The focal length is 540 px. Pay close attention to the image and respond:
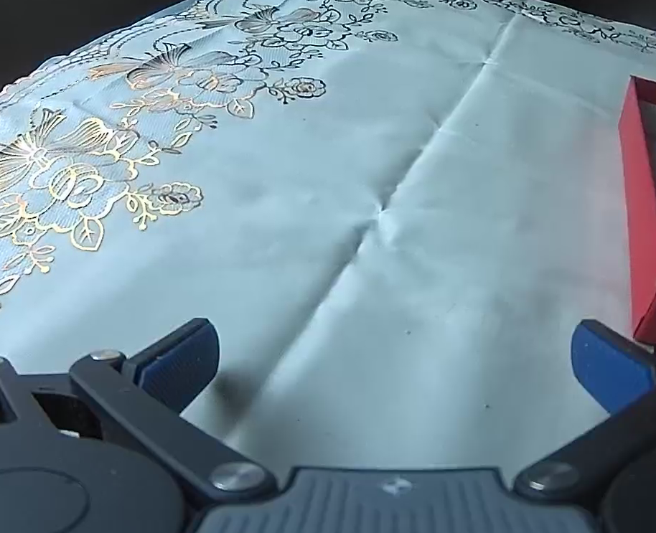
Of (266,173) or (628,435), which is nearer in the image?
(628,435)

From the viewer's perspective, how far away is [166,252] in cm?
20.0

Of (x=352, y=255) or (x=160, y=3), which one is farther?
(x=160, y=3)

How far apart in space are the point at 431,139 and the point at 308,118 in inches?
2.62

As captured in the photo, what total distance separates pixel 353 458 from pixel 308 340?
0.147 ft

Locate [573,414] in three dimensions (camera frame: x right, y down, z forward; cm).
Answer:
(7.3, 4.8, 14.8)

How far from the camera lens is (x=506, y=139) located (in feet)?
0.865

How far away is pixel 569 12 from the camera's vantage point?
462 millimetres

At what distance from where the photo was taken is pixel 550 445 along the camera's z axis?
141mm

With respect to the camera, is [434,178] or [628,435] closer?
[628,435]

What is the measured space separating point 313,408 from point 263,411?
15 millimetres

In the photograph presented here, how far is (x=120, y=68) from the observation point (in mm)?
323

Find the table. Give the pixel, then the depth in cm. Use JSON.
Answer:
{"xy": [282, 199], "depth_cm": 22.5}

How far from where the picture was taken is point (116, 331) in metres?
0.171

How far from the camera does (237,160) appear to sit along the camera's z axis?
0.245 meters

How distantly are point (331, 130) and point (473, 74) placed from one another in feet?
0.418

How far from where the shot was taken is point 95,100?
29.0cm

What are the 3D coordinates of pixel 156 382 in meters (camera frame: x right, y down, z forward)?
(-0.037, 0.025, 0.109)
